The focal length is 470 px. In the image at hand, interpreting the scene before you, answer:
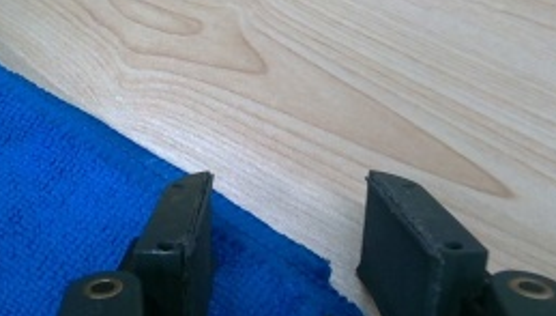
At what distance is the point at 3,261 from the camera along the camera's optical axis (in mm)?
91

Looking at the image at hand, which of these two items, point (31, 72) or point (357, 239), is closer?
point (357, 239)

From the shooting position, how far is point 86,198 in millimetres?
97

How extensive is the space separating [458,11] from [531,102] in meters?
0.035

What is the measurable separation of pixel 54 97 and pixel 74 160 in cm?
2.4

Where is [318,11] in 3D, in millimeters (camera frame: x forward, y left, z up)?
(146, -12, 44)

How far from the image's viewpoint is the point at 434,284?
2.71 inches

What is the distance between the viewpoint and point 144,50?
141 mm

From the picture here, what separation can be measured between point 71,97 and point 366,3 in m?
0.093

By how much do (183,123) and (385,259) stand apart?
0.070m

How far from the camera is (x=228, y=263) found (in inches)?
3.53

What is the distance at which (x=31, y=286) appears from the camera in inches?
3.51

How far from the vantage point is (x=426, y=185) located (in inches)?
4.69

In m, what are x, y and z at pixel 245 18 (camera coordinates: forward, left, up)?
(0.145, 0.010, 0.043)

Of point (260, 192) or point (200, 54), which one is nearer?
point (260, 192)

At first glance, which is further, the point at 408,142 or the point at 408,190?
the point at 408,142

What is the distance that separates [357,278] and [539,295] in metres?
0.042

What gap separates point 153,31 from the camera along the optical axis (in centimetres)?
14.4

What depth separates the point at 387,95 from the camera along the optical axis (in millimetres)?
131

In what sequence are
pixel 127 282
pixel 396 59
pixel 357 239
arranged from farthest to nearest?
pixel 396 59
pixel 357 239
pixel 127 282

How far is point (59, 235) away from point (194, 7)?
86 millimetres

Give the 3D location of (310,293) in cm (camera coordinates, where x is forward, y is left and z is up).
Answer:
(8.7, -0.6, -2.5)

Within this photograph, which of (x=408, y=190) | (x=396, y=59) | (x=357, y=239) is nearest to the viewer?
(x=408, y=190)
